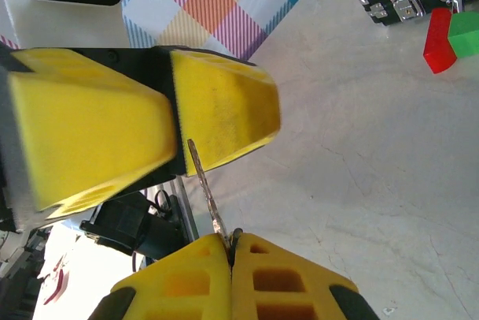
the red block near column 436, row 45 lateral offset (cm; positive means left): -20.9
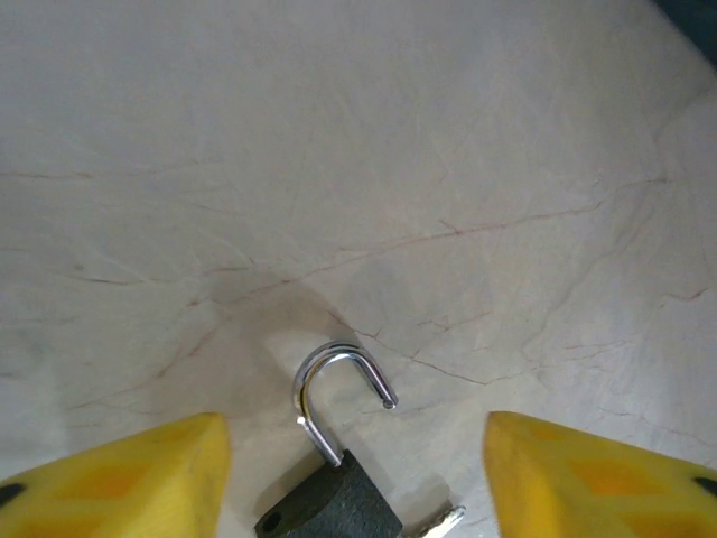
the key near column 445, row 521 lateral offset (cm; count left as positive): -2.9
